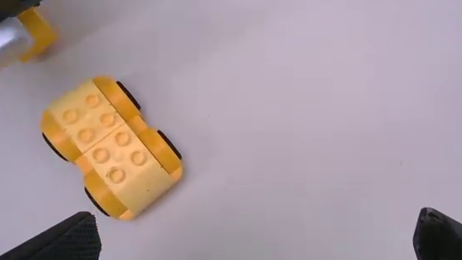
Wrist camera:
Compute the norm of the vector from the black wheel at x=131, y=98 to the car at x=94, y=127. Report lengths in centimeters.
roughly 4.4 cm
Hey, how wide's the car at x=94, y=127 in centimeters?
roughly 5.1 cm
